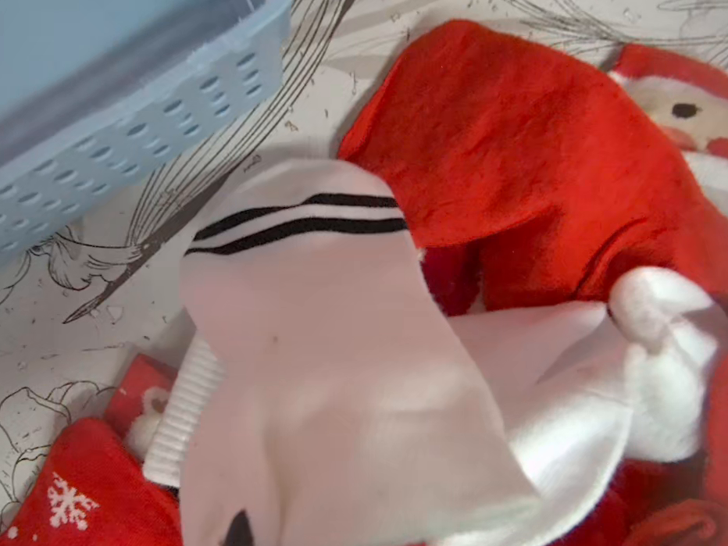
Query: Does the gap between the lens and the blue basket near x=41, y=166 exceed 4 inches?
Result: yes
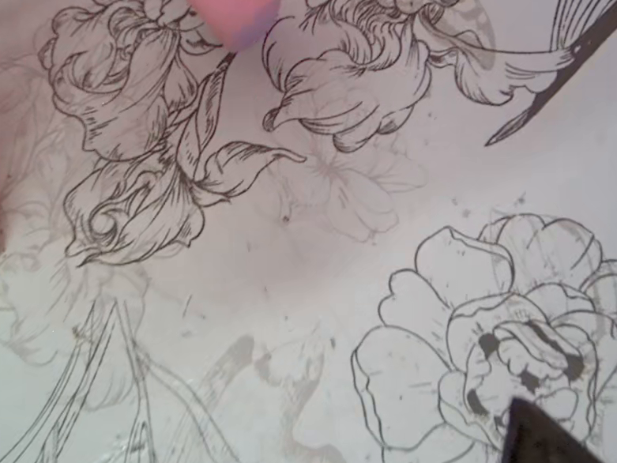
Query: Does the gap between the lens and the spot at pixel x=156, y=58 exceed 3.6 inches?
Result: yes
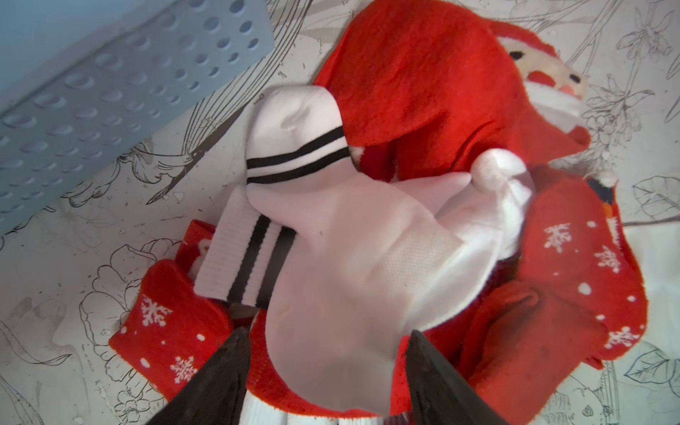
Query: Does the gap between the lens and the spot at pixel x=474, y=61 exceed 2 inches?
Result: yes
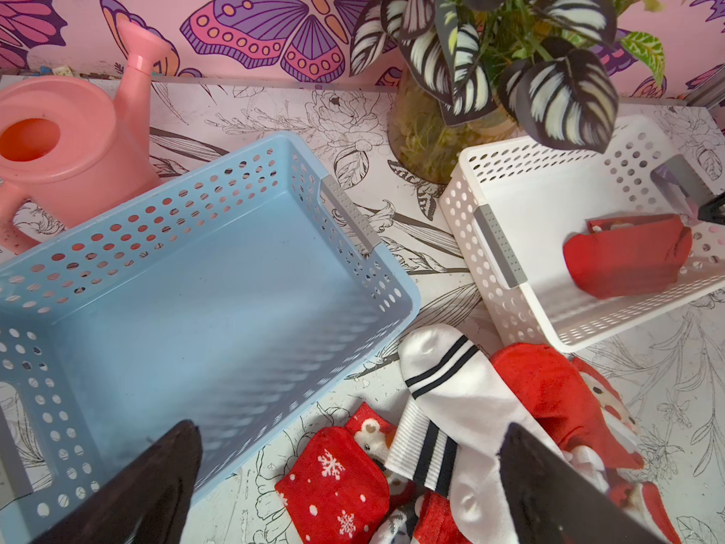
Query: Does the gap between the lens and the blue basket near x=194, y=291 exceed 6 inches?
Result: yes
